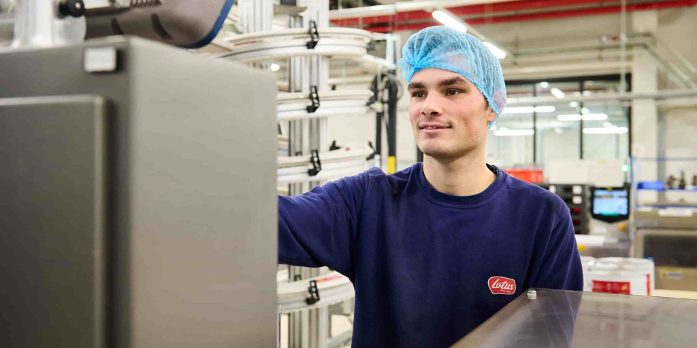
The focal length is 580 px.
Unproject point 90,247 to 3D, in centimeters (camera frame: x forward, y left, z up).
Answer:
(35, 15, -4)

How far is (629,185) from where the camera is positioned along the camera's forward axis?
19.0 ft

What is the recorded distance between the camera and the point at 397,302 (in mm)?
1278

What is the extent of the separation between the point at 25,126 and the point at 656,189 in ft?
25.9

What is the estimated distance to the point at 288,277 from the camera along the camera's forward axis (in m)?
2.12

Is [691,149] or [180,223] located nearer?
[180,223]

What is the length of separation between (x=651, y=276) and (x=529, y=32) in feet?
25.8

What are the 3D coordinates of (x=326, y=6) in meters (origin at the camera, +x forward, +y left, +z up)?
(2.11, 0.08, 0.61)

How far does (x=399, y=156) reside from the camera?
11.9 m

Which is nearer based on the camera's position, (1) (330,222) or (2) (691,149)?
(1) (330,222)

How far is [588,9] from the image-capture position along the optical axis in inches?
361

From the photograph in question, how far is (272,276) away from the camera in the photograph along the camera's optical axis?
1.58ft

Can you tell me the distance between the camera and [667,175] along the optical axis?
9812 mm

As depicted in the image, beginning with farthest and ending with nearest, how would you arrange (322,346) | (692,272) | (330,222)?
(692,272)
(322,346)
(330,222)

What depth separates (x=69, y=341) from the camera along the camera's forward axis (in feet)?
1.17

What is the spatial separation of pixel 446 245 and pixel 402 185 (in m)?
0.20

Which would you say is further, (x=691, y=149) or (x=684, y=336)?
(x=691, y=149)

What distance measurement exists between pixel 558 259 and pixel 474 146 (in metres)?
0.32

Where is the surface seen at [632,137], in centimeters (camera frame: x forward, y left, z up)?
(970, -477, 61)

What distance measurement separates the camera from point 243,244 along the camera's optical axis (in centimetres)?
45

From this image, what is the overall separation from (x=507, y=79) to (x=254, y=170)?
36.1ft

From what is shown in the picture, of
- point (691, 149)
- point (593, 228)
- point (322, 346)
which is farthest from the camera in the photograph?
point (691, 149)

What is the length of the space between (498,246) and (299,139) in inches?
40.4
